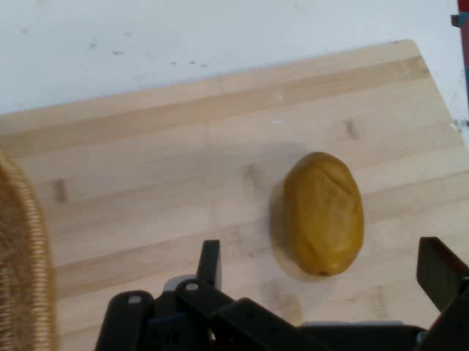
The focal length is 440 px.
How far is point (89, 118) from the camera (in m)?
0.385
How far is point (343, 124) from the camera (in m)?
0.397
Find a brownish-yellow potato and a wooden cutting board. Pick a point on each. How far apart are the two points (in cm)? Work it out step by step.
Brownish-yellow potato: pixel (323, 205), depth: about 31.0 cm
Wooden cutting board: pixel (143, 175), depth: about 36.8 cm
Offset across the image: about 13.9 cm
Depth offset = 36.8 - 31.0 = 5.8 cm
Straight-line distance = sqrt(offset across the image^2 + depth offset^2) = sqrt(13.9^2 + 5.8^2) = 15.1 cm
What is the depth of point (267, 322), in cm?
10.5
